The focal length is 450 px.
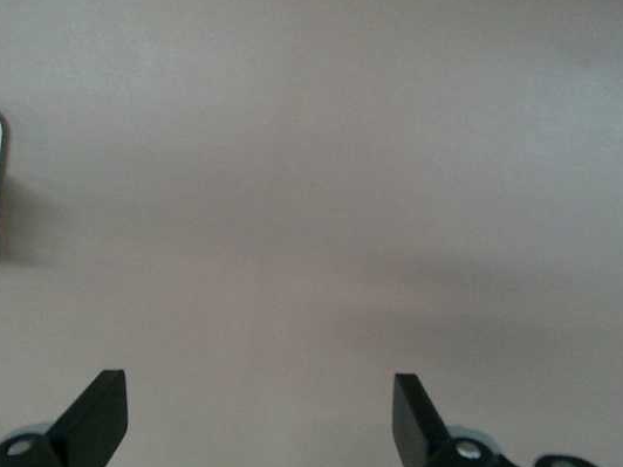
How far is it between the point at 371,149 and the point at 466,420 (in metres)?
0.395

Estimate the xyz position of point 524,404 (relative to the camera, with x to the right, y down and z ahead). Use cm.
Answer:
(29.0, 23.3, 63.3)

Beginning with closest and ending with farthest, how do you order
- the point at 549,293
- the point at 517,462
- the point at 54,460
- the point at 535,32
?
the point at 54,460 → the point at 535,32 → the point at 549,293 → the point at 517,462

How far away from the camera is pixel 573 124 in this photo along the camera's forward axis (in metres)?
0.560

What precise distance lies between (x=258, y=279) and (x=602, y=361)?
475 millimetres

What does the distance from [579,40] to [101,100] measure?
57.8 centimetres

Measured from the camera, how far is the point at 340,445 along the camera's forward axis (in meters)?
0.639

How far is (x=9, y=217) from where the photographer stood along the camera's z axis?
0.559 m

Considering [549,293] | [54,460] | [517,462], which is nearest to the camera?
[54,460]

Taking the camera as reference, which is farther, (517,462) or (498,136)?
(517,462)

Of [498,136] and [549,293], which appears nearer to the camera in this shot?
[498,136]

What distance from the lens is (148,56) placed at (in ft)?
1.725

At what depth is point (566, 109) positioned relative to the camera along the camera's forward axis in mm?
556

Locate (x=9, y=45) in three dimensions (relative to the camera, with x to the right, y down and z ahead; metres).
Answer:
(-0.361, -0.226, 0.517)

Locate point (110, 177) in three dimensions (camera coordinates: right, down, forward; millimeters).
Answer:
(-251, -70, 553)

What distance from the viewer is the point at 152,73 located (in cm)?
53.0

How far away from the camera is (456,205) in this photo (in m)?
0.575

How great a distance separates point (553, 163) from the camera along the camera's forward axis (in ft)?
1.865

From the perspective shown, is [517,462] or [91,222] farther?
[517,462]

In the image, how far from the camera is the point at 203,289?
1.926ft

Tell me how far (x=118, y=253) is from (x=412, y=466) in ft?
1.727

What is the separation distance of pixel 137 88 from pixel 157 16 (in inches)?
3.40

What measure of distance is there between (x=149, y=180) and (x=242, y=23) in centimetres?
22.1
